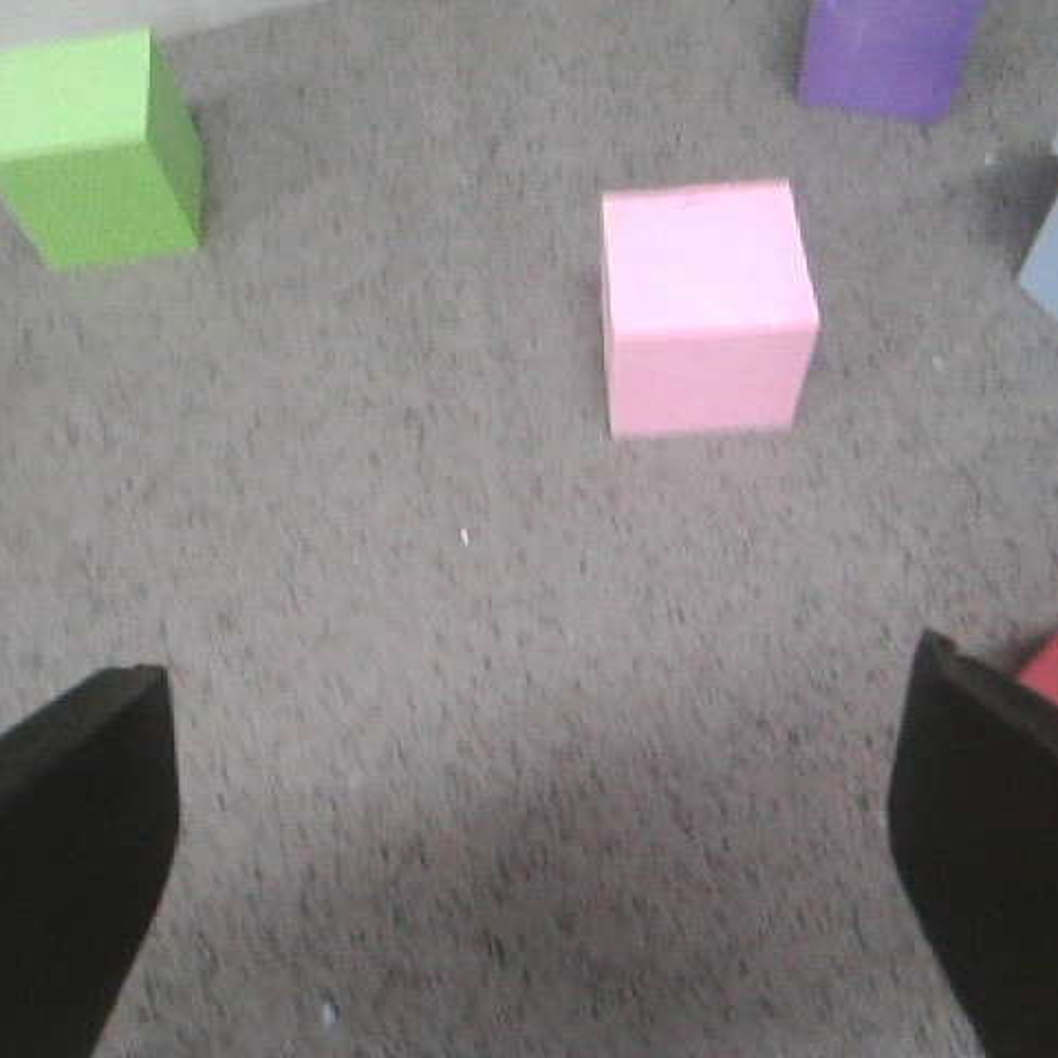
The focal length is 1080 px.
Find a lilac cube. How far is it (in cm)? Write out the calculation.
Position in the image: (882, 56)
Endpoints: (806, 38), (963, 63)
Span in the image = sqrt((963 - 806)**2 + (63 - 38)**2) = 159 px
Actual span ~ 6.0 cm
Distance = focal length * actual span / span in the image = 1080 * 6.0 / 159 = 40.8 cm
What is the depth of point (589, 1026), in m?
0.28
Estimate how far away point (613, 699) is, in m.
0.33
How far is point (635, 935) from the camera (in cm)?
29.6
